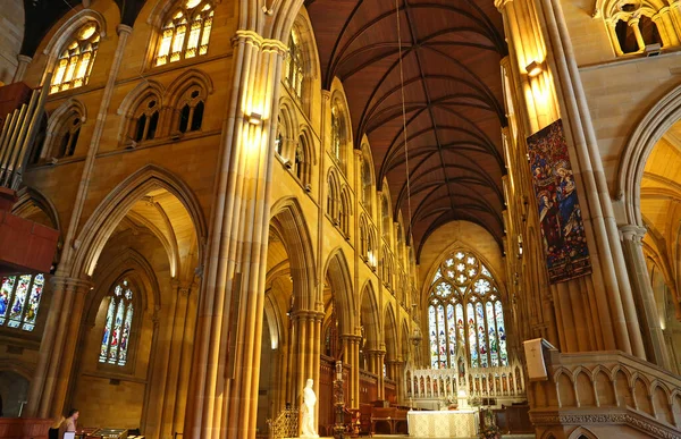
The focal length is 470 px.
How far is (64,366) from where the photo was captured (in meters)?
11.3

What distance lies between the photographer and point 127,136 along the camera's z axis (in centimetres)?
1349

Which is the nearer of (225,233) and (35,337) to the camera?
(225,233)

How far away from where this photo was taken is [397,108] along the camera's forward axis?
72.5 ft

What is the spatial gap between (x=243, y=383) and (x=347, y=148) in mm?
12735

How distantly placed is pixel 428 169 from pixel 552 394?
22312 millimetres

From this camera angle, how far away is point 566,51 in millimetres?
9133

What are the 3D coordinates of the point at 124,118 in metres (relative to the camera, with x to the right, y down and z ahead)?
(-6.40, -2.99, 13.81)

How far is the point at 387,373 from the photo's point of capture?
25.2 metres

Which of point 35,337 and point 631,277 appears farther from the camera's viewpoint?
point 35,337

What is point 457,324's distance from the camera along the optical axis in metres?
31.4

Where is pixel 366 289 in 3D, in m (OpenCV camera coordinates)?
(1.13, 3.11, 20.62)

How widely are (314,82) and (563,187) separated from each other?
10900 mm

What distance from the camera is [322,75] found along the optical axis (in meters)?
17.7

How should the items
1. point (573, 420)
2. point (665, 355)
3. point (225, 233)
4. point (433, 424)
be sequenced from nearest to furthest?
point (573, 420), point (665, 355), point (225, 233), point (433, 424)

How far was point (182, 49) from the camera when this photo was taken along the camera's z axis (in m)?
14.4

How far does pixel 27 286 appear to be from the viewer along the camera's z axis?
15.9m

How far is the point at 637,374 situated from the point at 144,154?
39.3 ft

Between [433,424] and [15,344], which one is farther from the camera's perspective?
[15,344]

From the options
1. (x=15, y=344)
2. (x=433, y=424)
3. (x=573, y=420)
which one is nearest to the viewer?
(x=573, y=420)

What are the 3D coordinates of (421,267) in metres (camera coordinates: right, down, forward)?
(5.87, 3.45, 33.78)

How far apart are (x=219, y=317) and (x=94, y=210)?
5.45 m

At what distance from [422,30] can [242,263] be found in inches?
498
